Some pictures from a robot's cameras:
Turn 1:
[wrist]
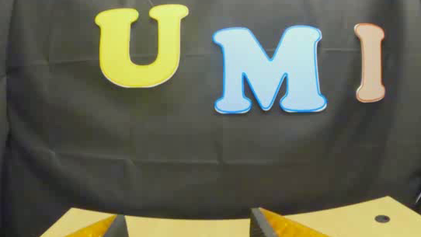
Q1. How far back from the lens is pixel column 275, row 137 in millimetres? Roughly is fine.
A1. In camera coordinates, pixel column 275, row 137 has a depth of 848 mm.

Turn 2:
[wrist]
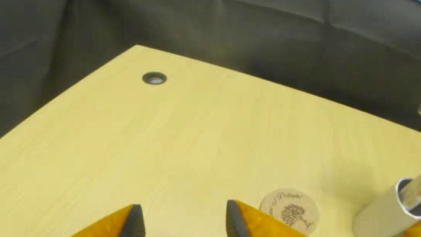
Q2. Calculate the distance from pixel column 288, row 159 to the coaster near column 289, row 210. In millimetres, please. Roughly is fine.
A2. The vector from pixel column 288, row 159 to the coaster near column 289, row 210 has a length of 130 mm.

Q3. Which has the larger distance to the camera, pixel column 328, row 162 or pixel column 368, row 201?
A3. Measured from the camera, the farther of pixel column 328, row 162 and pixel column 368, row 201 is pixel column 328, row 162.

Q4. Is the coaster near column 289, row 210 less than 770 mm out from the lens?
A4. Yes.

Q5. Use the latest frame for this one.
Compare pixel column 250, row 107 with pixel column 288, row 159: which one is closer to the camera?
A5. Between pixel column 288, row 159 and pixel column 250, row 107, the nearer to the camera turns out to be pixel column 288, row 159.

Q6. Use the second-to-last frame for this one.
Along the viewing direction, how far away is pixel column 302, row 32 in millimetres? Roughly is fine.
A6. Pixel column 302, row 32 is at a depth of 788 mm.

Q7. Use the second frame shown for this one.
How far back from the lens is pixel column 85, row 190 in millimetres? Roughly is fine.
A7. Seen from the camera, pixel column 85, row 190 lies at a depth of 345 mm.

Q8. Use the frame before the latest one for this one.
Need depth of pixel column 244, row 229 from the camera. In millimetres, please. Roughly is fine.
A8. From where the picture was taken, pixel column 244, row 229 is about 659 mm away.

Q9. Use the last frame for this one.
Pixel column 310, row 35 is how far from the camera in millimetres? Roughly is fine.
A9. From the lens, pixel column 310, row 35 is about 689 mm away.

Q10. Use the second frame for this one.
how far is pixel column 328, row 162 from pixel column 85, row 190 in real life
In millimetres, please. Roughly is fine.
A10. Taking depth into account, pixel column 85, row 190 and pixel column 328, row 162 are 473 mm apart.

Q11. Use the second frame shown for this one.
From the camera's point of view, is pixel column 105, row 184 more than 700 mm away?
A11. No.

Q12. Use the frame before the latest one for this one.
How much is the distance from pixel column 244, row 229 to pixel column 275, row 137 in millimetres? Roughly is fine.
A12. The direct distance between pixel column 244, row 229 and pixel column 275, row 137 works out to 370 mm.

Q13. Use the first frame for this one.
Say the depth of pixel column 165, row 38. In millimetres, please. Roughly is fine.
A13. From the look of it, pixel column 165, row 38 is 839 mm from the camera.

